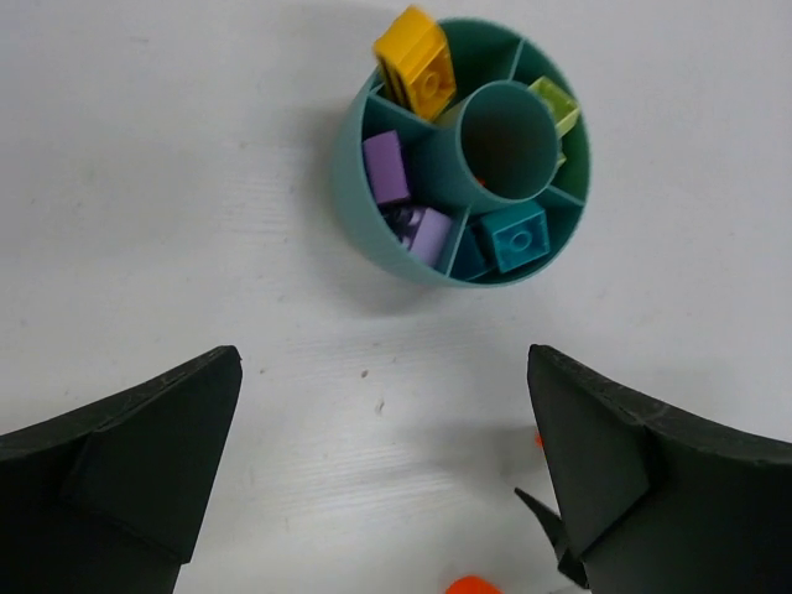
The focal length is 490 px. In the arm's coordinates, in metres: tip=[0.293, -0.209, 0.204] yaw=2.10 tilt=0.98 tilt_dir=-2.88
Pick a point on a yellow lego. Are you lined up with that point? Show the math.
Yellow lego: at (413, 56)
Going straight down, the gripper lands at: (289, 338)
Gap right in the image ≈ 0.043 m
Gap up in the image ≈ 0.141 m
Image right, in the arm's axes = (cos(yaw), sin(yaw)) = (cos(2.10), sin(2.10)) = (-0.505, 0.863)
Image up, in the arm's axes = (-sin(yaw), cos(yaw)) = (-0.863, -0.505)
Move = gap right × image right + gap up × image up = 0.043 × (-0.505, 0.863) + 0.141 × (-0.863, -0.505) = (-0.143, -0.034) m
Goal = tip + move = (0.293, -0.209) + (-0.143, -0.034) = (0.150, -0.243) m
Distance to move = √((-0.143)² + (-0.034)²) = 0.147 m
Lined up (within 0.02 m)? 0.147 ≥ 0.02, so no
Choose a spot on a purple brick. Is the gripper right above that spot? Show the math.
Purple brick: at (384, 147)
Going straight down, the gripper lands at: (289, 338)
Gap right in the image ≈ 0.029 m
Gap up in the image ≈ 0.094 m
Image right, in the arm's axes = (cos(yaw), sin(yaw)) = (cos(2.10), sin(2.10)) = (-0.505, 0.863)
Image up, in the arm's axes = (-sin(yaw), cos(yaw)) = (-0.863, -0.505)
Move = gap right × image right + gap up × image up = 0.029 × (-0.505, 0.863) + 0.094 × (-0.863, -0.505) = (-0.096, -0.022) m
Goal = tip + move = (0.293, -0.209) + (-0.096, -0.022) = (0.197, -0.231) m
Distance to move = √((-0.096)² + (-0.022)²) = 0.098 m
Lined up (within 0.02 m)? 0.098 ≥ 0.02, so no
